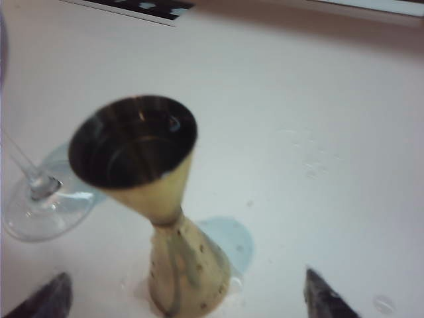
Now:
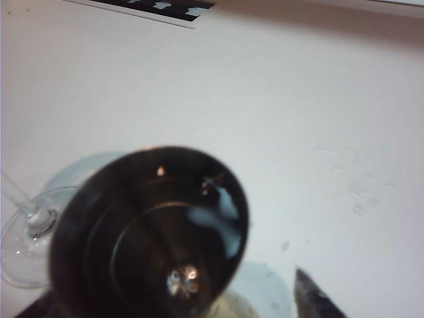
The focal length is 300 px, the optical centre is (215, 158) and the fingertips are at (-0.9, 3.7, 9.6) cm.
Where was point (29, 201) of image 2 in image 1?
[33, 167]
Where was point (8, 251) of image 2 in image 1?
[13, 213]
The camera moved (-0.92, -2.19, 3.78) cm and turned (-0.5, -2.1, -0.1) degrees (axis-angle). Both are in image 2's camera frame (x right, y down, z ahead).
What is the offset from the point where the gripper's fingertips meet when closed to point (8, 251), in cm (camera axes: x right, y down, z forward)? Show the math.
Same point in image 1: (13, 213)
Lens distortion: small
With the camera's turn undone = (13, 213) rotated by (0.5, 2.1, 0.1) degrees = (29, 209)
Disparity in y = 209 - 251 = -42 px
Pixels from centre = 209 - 158 = 51 px
Depth = (focal length * move down - pixels from centre * move ahead) / disparity = (300 * (-2.19) - 51 * 3.78) / (-42) = (-657 - 192.78) / (-42) = -849.78 / (-42) = 20.2 cm
Right of the camera = (x - centre x) * depth / focal length = (8 - 215) * 20.2 / 300 = -13.9 cm
Down from the camera = (y - centre y) * depth / focal length = (251 - 158) * 20.2 / 300 = 6.3 cm
Offset = (right, down, depth) - fingertips = (-13.9, 6.3, 20.2) - (-0.9, 3.7, 9.6) = (-13.0, 2.6, 10.6) cm
Between the fingers? no
